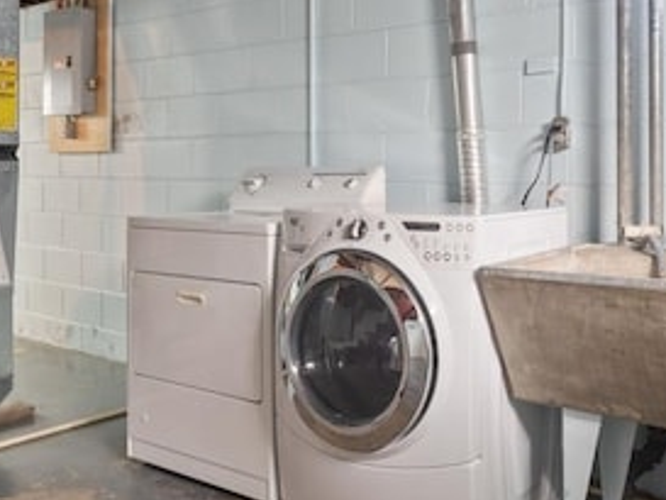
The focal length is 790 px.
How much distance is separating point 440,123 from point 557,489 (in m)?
1.41

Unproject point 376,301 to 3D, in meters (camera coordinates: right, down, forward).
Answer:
(0.13, 0.14, 2.36)

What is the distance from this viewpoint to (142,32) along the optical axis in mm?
4274

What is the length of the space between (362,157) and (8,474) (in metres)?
1.84

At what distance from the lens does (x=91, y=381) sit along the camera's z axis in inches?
167

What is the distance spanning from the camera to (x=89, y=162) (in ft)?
15.4

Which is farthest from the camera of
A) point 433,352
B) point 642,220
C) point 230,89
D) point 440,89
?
point 230,89

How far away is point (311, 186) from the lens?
3.04 meters

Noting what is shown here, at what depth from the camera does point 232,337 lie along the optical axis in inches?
106

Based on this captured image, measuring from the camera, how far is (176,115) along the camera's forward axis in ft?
13.7

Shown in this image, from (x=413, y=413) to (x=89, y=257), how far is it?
3088 millimetres

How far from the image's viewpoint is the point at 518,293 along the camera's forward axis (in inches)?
81.0

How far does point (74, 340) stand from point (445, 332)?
131 inches

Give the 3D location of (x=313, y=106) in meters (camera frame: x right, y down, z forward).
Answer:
(-0.09, -0.66, 3.55)

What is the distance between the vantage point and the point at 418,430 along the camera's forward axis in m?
2.23

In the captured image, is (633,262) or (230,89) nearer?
(633,262)

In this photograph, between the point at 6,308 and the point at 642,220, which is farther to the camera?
the point at 6,308

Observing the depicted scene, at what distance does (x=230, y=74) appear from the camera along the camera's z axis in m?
3.90

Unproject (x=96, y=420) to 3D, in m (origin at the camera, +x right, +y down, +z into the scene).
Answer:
(-1.03, 0.73, 3.59)

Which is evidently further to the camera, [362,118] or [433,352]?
[362,118]

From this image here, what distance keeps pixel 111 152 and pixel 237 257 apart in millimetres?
2198

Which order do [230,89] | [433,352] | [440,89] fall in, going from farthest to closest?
1. [230,89]
2. [440,89]
3. [433,352]

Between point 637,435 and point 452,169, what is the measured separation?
1173 mm
